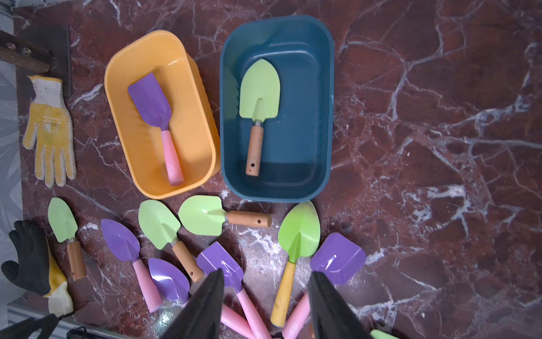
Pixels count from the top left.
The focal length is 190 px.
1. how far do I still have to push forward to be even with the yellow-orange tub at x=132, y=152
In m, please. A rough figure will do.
0.26 metres
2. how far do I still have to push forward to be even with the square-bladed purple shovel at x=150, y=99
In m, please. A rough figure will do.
0.32 metres
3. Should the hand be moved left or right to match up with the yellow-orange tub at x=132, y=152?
left
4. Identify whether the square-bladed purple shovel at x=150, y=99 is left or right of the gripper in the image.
left
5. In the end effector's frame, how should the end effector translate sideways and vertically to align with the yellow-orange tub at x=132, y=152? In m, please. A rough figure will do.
left by 0.24 metres and down by 0.04 metres
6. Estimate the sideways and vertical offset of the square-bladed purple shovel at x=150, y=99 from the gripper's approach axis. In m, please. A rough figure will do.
left by 0.23 metres and up by 0.04 metres
